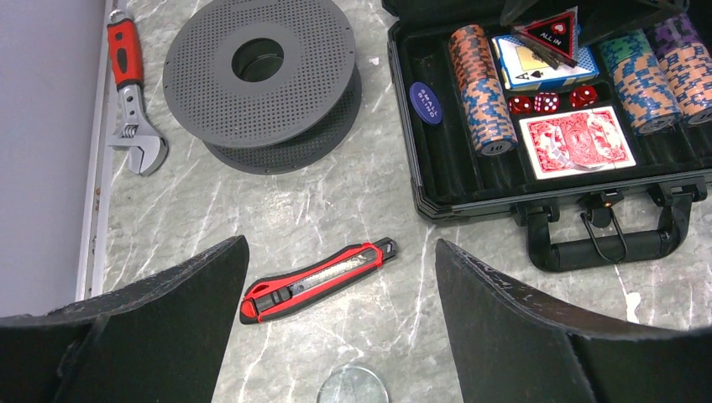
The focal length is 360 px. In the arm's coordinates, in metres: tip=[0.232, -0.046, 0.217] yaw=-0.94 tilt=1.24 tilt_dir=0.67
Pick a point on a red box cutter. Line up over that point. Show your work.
Red box cutter: pixel (280, 294)
Going straight down, the gripper lands at: (367, 297)
Gap right in the image ≈ -0.080 m
Gap up in the image ≈ 0.001 m
Image right, in the arm's axes = (cos(yaw), sin(yaw)) = (cos(-0.94), sin(-0.94)) = (0.590, -0.808)
Image up, in the arm's axes = (-sin(yaw), cos(yaw)) = (0.808, 0.590)
Move = gap right · image right + gap up · image up = -0.080 · (0.590, -0.808) + 0.001 · (0.808, 0.590) = (-0.046, 0.065) m
Target = tip + move = (0.232, -0.046) + (-0.046, 0.065) = (0.186, 0.019) m
Length of the move = √((-0.046)² + 0.065²) = 0.080 m
Already lined up (within 0.02 m)? 0.080 ≥ 0.02, so no
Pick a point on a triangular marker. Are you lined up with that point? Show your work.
Triangular marker: pixel (552, 33)
Going straight down, the gripper lands at: (367, 297)
Gap right in the image ≈ 0.189 m
Gap up in the image ≈ 0.253 m
Image right, in the arm's axes = (cos(yaw), sin(yaw)) = (cos(-0.94), sin(-0.94)) = (0.590, -0.808)
Image up, in the arm's axes = (-sin(yaw), cos(yaw)) = (0.808, 0.590)
Move = gap right · image right + gap up · image up = 0.189 · (0.590, -0.808) + 0.253 · (0.808, 0.590) = (0.316, -0.003) m
Target = tip + move = (0.232, -0.046) + (0.316, -0.003) = (0.548, -0.049) m
Length of the move = √(0.316² + (-0.003)²) = 0.316 m
Lined up (within 0.02 m)? 0.316 ≥ 0.02, so no
